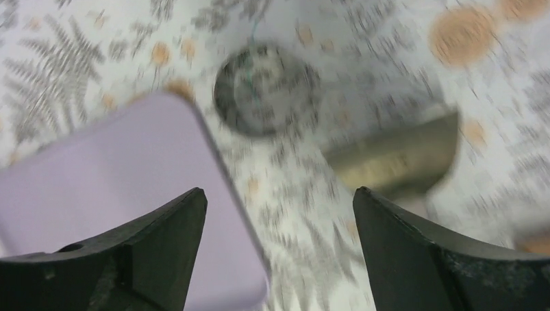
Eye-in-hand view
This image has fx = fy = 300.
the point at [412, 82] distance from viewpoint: 21.2 centimeters
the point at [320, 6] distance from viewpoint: 21.5 centimeters
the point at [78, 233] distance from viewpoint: 33.1 centimeters
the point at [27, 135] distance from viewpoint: 31.8 centimeters
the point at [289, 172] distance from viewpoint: 25.2 centimeters
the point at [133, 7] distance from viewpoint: 25.3 centimeters
